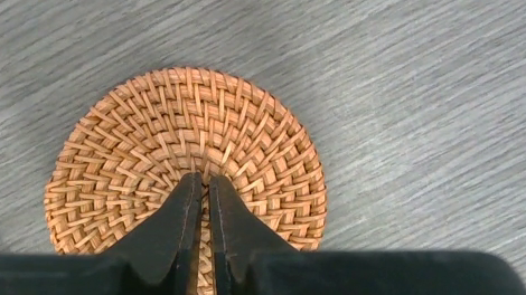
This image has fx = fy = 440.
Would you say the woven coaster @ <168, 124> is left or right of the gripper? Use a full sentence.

With the gripper as reference, the woven coaster @ <168, 124> sits to the left.

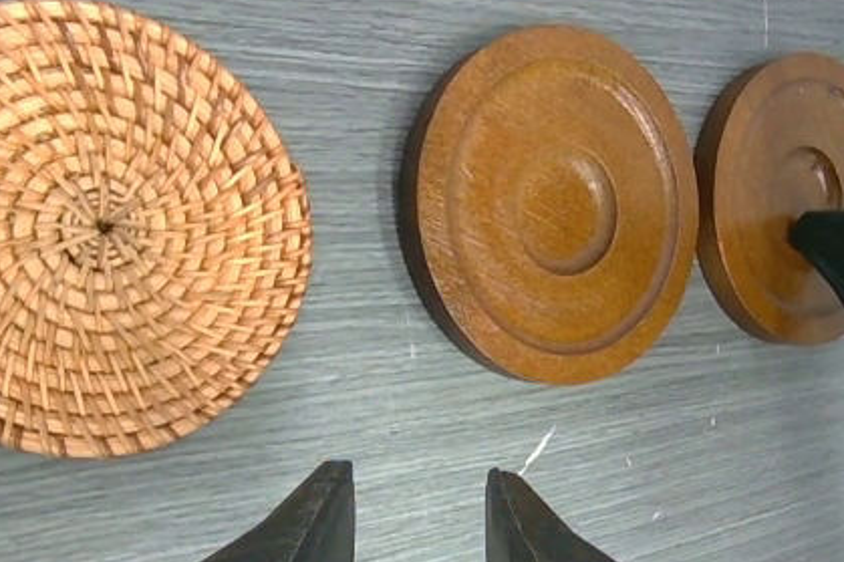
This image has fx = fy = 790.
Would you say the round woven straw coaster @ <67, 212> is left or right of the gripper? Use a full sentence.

With the gripper as reference, the round woven straw coaster @ <67, 212> sits to the left.

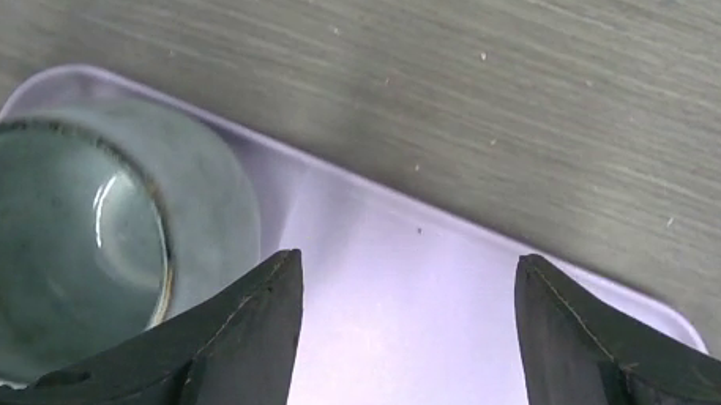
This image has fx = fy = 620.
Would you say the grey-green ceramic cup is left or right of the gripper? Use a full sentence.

With the gripper as reference, the grey-green ceramic cup sits to the left.

